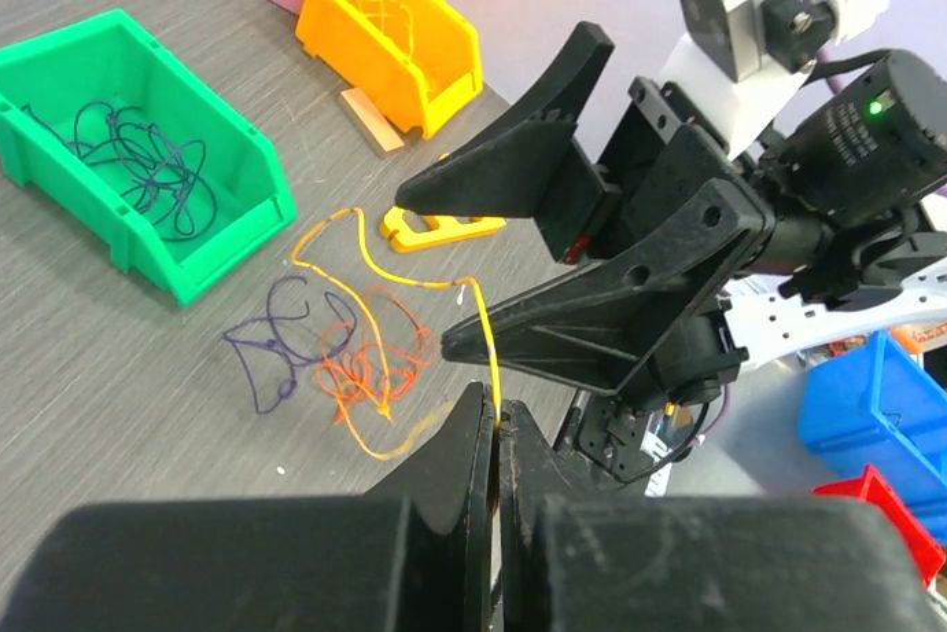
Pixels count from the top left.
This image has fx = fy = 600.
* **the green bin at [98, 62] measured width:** 13.1 cm
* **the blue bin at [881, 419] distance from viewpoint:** 67.2 cm
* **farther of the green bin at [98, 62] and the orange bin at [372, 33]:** The orange bin
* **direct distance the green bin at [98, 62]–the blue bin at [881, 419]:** 82.1 cm
